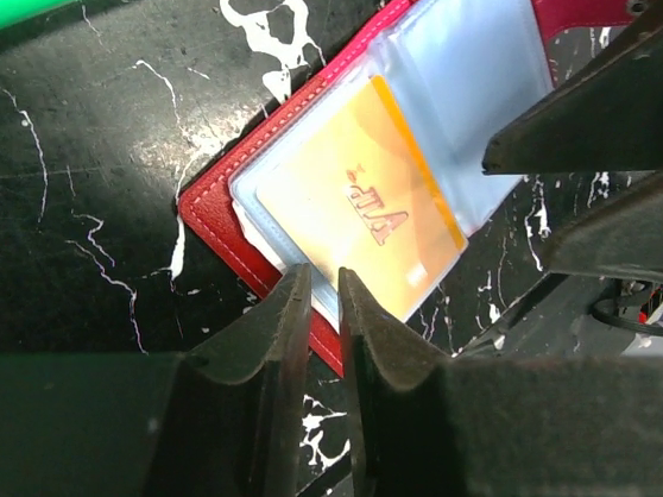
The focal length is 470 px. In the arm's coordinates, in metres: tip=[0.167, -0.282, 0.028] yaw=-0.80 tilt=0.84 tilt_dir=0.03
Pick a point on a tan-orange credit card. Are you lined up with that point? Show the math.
Tan-orange credit card: pixel (357, 199)
Going straight down, the gripper lands at: (316, 274)
Gap right in the picture ~ 0.015 m
Gap up in the picture ~ 0.023 m
Picture right, in the arm's axes = (cos(yaw), sin(yaw)) = (cos(-0.80), sin(-0.80)) = (0.697, -0.717)
Picture up, in the arm's axes = (-sin(yaw), cos(yaw)) = (0.717, 0.697)
Move = gap right * picture right + gap up * picture up = 0.015 * (0.697, -0.717) + 0.023 * (0.717, 0.697) = (0.027, 0.005) m
New position = tip + move = (0.167, -0.282) + (0.027, 0.005) = (0.194, -0.277) m
Distance to move = sqrt(0.027**2 + 0.005**2) = 0.027 m
Lined up (within 0.02 m)? 0.027 >= 0.02, so no
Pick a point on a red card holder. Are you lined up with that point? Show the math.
Red card holder: pixel (570, 4)
Going straight down, the gripper lands at: (316, 274)
Gap right in the picture ~ 0.115 m
Gap up in the picture ~ 0.091 m
Picture right, in the arm's axes = (cos(yaw), sin(yaw)) = (cos(-0.80), sin(-0.80)) = (0.697, -0.717)
Picture up, in the arm's axes = (-sin(yaw), cos(yaw)) = (0.717, 0.697)
Move = gap right * picture right + gap up * picture up = 0.115 * (0.697, -0.717) + 0.091 * (0.717, 0.697) = (0.145, -0.019) m
New position = tip + move = (0.167, -0.282) + (0.145, -0.019) = (0.312, -0.301) m
Distance to move = sqrt(0.145**2 + (-0.019)**2) = 0.146 m
Lined up (within 0.02 m)? 0.146 >= 0.02, so no
